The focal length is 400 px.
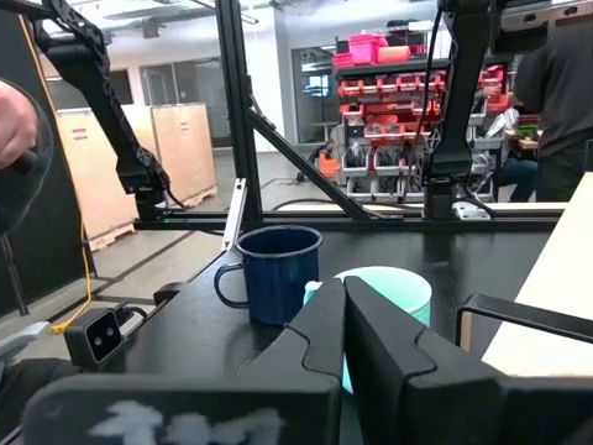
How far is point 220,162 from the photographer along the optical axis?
376.3cm

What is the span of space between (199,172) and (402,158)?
215.5cm

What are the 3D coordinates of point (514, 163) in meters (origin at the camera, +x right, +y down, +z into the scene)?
(1.097, -0.295, 1.974)

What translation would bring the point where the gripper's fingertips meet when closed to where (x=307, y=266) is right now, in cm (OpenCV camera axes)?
(0.0, 3.0, 33.4)

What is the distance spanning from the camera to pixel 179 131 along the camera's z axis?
11.549ft

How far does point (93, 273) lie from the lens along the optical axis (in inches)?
112.22

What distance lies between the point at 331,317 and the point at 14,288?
2.83 m

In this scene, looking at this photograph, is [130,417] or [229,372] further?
[229,372]

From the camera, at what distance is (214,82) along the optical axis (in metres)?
4.56

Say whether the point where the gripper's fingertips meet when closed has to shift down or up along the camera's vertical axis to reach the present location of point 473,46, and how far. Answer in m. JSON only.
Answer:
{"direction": "up", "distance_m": 0.256}

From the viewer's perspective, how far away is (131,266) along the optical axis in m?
2.94

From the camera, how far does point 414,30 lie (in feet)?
6.90

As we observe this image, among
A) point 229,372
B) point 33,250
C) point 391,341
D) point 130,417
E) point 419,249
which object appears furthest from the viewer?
point 33,250

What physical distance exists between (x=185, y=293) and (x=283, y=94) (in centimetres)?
445.4

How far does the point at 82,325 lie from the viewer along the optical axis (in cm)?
39.6

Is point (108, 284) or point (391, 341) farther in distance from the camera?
point (108, 284)

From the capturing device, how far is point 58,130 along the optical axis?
2.74 meters

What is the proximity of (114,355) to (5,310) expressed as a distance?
241.0cm

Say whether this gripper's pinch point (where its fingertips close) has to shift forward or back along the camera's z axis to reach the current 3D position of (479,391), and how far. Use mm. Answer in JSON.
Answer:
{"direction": "back", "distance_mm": 71}

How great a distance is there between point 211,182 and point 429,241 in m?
3.32

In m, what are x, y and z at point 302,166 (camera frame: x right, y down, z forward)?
(0.011, -0.103, 0.731)

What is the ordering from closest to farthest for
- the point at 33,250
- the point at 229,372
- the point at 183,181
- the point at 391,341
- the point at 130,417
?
the point at 130,417 < the point at 391,341 < the point at 229,372 < the point at 33,250 < the point at 183,181

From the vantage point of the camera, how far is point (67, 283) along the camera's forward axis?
2661 millimetres

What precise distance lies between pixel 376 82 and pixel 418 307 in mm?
1942

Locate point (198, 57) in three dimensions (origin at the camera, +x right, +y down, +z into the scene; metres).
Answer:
(-1.113, -1.872, 4.525)

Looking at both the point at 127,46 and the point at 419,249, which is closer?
the point at 419,249

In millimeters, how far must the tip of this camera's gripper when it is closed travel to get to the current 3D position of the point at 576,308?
139
